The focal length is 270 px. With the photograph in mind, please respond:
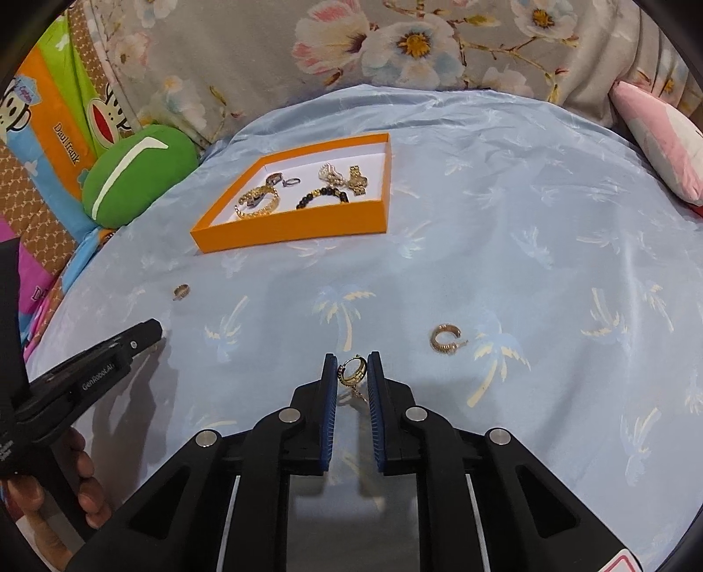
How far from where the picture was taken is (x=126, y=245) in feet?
1.286

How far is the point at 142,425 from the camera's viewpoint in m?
0.140

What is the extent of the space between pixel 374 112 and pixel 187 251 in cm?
40.7

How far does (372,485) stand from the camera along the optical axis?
0.103 meters

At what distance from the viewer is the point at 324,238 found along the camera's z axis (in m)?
0.237

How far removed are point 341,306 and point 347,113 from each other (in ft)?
1.488

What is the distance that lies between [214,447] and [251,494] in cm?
2.1

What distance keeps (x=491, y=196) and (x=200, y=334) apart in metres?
0.289

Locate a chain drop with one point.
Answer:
[353, 371]

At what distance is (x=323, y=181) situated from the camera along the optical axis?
324 millimetres

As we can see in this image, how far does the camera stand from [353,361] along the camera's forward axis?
0.429 ft

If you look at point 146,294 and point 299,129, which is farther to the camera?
point 299,129

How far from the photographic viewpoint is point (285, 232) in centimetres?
23.7

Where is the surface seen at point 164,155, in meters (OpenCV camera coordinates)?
(-0.486, -0.363, 0.507)

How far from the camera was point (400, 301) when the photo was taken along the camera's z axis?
0.568ft

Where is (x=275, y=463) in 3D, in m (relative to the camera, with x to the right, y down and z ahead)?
(-0.020, 0.042, 0.058)

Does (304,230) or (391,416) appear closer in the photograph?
(391,416)

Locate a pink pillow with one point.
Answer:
(659, 132)

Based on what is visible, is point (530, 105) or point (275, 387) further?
point (530, 105)
